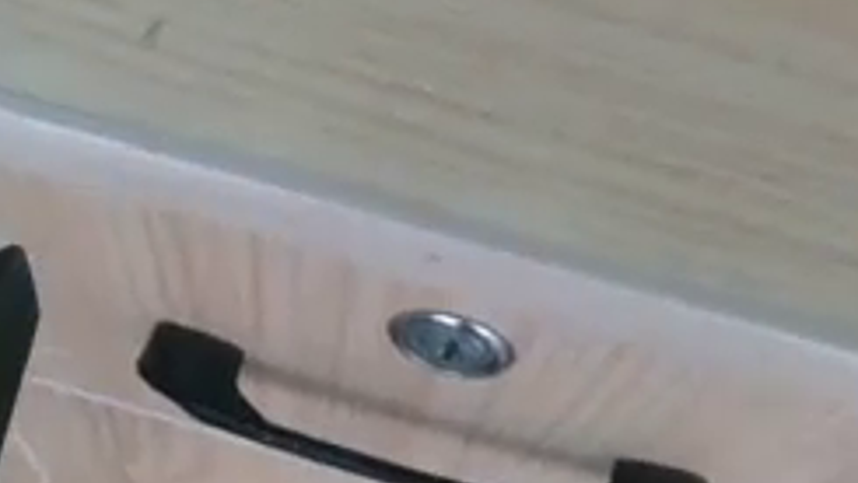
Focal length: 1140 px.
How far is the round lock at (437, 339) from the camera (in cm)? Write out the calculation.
True size ≈ 2.6 cm
Endpoints: (386, 327), (511, 358)
Apparent size = √((511 - 386)² + (358 - 327)²) = 129 px
Depth = focal length × true size / apparent size = 1140 × 2.6 / 129 = 23.0 cm
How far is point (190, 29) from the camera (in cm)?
20.1
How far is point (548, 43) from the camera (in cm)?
21.1
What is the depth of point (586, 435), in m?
0.26
